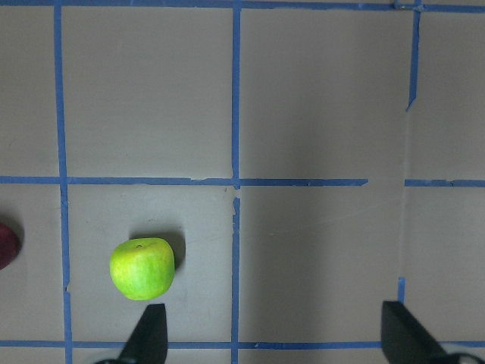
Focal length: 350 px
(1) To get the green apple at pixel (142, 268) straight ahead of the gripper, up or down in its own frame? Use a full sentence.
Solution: In the end effector's frame, the vertical direction toward the green apple at pixel (142, 268) is down.
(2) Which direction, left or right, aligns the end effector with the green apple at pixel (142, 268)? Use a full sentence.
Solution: Relative to the gripper, the green apple at pixel (142, 268) is on the left.
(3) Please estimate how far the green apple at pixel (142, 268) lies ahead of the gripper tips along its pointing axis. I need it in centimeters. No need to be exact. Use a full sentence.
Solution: The fingertips would draw even with the green apple at pixel (142, 268) after a forward move of 26 cm.
